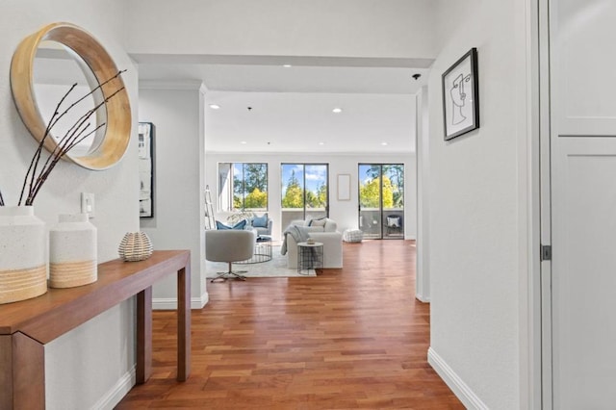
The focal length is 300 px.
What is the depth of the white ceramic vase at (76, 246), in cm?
115.9
